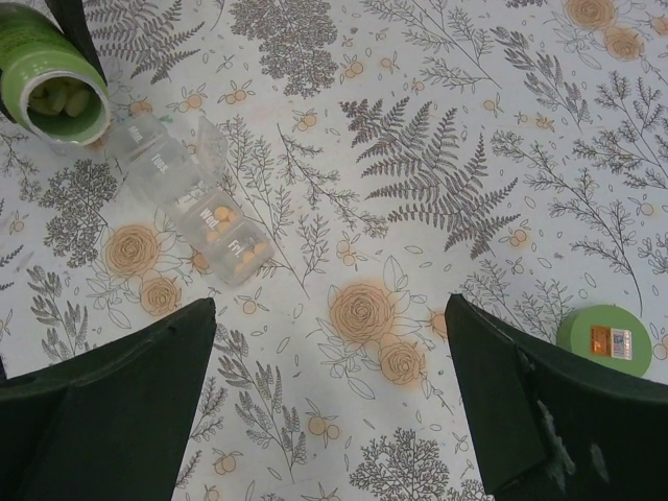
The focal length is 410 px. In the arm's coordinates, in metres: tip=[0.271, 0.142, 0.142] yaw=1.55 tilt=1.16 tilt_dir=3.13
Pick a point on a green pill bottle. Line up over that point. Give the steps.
Green pill bottle: pixel (38, 56)
Spot straight below the gripper: (337, 339)
Error right in the image ≈ -0.148 m
Error up in the image ≈ 0.127 m
Image right, in the arm's axes = (cos(yaw), sin(yaw)) = (cos(1.55), sin(1.55)) = (0.021, 1.000)
Image up, in the arm's axes = (-sin(yaw), cos(yaw)) = (-1.000, 0.021)
Move = error right × image right + error up × image up = -0.148 × (0.021, 1.000) + 0.127 × (-1.000, 0.021) = (-0.130, -0.145) m
New position = tip + move = (0.271, 0.142) + (-0.130, -0.145) = (0.141, -0.003) m
Distance to move = √((-0.130)² + (-0.145)²) = 0.195 m
Already lined up (within 0.02 m)? 0.195 ≥ 0.02, so no
